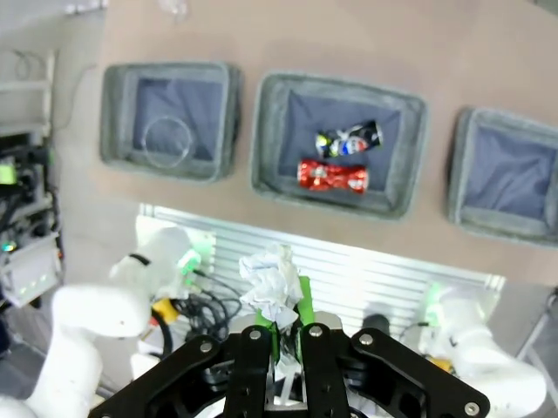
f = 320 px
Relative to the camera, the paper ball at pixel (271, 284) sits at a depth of 5.1 inches.
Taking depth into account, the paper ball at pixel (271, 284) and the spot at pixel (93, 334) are 22.8 inches apart.
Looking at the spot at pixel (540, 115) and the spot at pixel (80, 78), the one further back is the spot at pixel (80, 78).
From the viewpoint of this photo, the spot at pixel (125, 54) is 23.7 inches away.
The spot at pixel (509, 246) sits 21.8 inches from the camera.
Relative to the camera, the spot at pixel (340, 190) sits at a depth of 23.3 inches.
